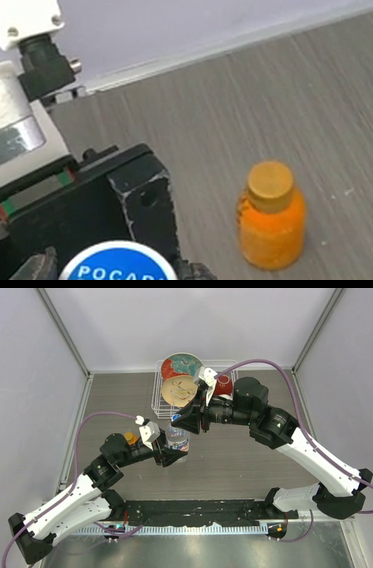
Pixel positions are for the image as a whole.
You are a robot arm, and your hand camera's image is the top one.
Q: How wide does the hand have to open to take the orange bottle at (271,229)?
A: 6.1 centimeters
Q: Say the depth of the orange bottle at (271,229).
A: 52.9 centimeters
